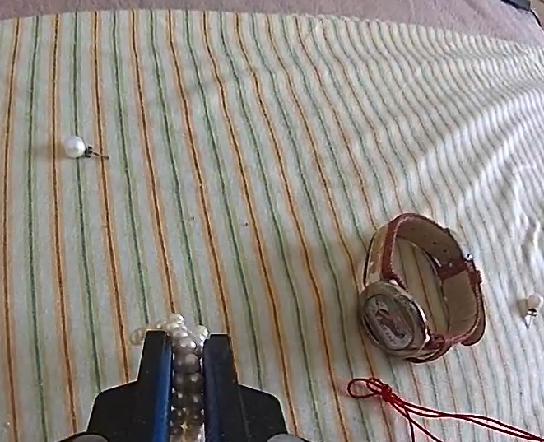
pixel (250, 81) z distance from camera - 0.240 m
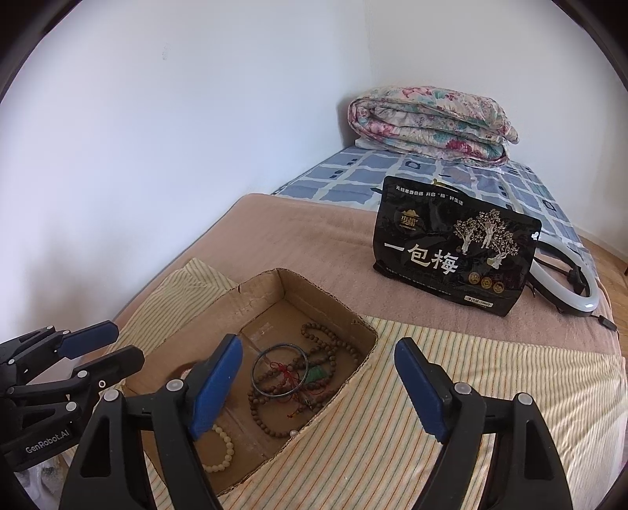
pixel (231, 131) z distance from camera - 0.504 m
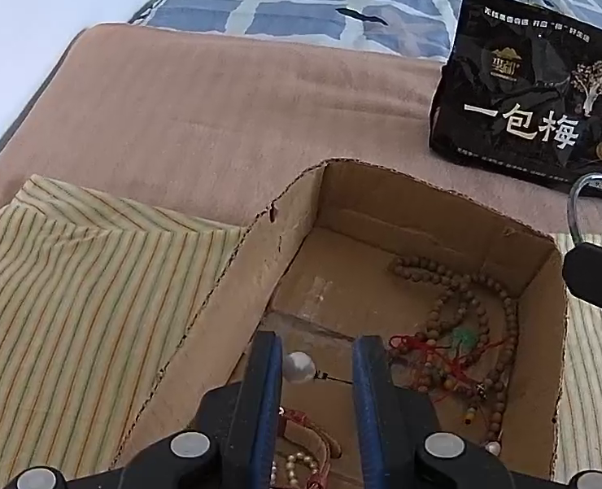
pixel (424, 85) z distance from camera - 0.509 m
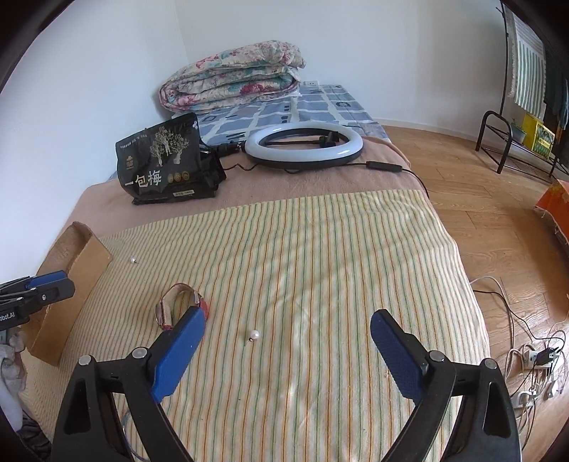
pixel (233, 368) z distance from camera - 0.182 m
